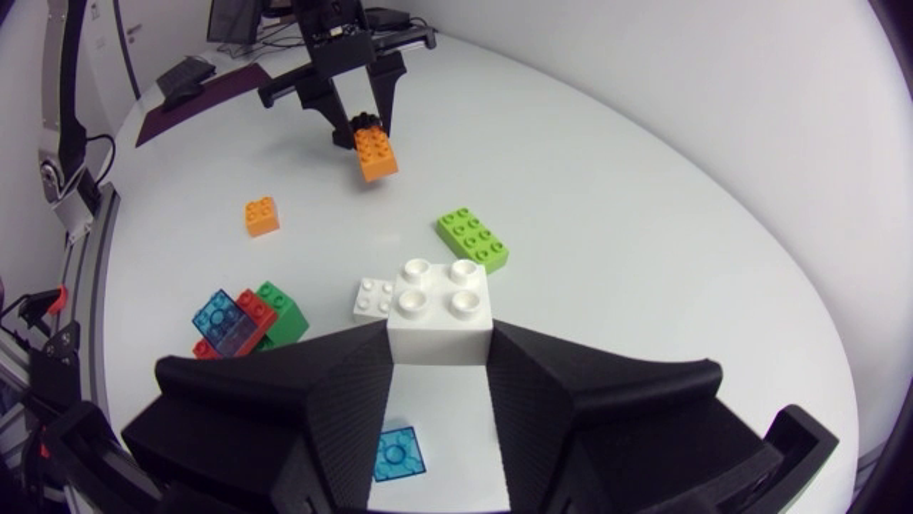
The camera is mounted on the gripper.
If objects were handed over in order from the top of the image to the bottom, which of the orange brick located at x=373, y=144 or the long lime brick located at x=471, y=240 would be handed over first?
A: the orange brick B: the long lime brick

A

Making a collage where they overlap and the real depth order is kept, which of the translucent blue brick located at x=401, y=463 or the orange brick located at x=373, y=144 goes in front?
A: the translucent blue brick B: the orange brick

A

Does a band rising from the image's bottom edge touch the orange brick located at x=373, y=144 before it touches the white brick located at x=438, y=323?
A: no B: yes

A

With a depth crop keeping only points farther than some threshold, which of the white brick located at x=438, y=323 or the translucent blue brick located at x=401, y=463 could be kept while the other is removed?
A: the translucent blue brick B: the white brick

A

